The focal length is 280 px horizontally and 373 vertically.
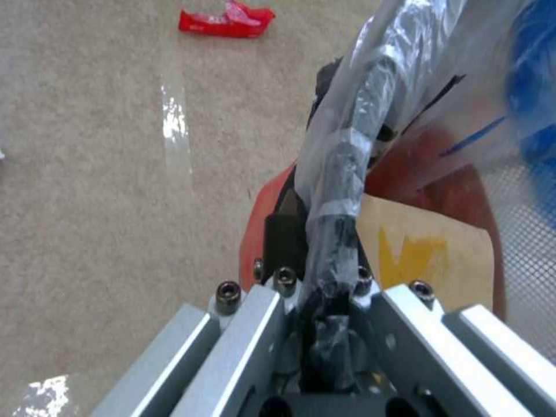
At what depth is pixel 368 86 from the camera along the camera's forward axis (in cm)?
10.8

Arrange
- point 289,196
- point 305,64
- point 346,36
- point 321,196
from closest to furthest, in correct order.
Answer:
point 321,196 < point 289,196 < point 305,64 < point 346,36

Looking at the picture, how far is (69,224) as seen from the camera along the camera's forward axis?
0.389m

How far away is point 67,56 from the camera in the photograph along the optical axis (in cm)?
47.2

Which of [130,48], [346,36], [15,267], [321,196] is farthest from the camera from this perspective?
[346,36]

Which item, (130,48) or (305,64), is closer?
(130,48)

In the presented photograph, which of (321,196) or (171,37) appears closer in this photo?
(321,196)

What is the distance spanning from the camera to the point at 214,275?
17.47 inches

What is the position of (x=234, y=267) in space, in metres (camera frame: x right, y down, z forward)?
(-0.069, 0.073, 0.461)

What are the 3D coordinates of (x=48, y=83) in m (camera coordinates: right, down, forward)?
(-0.363, -0.148, 0.445)

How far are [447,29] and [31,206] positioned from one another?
19.03 inches

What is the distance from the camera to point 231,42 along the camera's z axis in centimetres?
64.1

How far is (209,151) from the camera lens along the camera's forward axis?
20.42 inches

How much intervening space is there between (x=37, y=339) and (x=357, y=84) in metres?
0.419

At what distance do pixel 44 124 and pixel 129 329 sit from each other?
0.879ft

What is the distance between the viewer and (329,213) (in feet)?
0.320

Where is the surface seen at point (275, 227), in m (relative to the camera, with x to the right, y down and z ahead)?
(-0.001, 0.006, 0.117)

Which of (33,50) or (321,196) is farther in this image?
(33,50)

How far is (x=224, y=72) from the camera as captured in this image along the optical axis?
60.1cm

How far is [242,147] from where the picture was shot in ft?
1.809

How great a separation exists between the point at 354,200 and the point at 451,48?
82mm

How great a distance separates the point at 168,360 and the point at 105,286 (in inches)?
14.81

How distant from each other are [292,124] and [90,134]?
0.378m
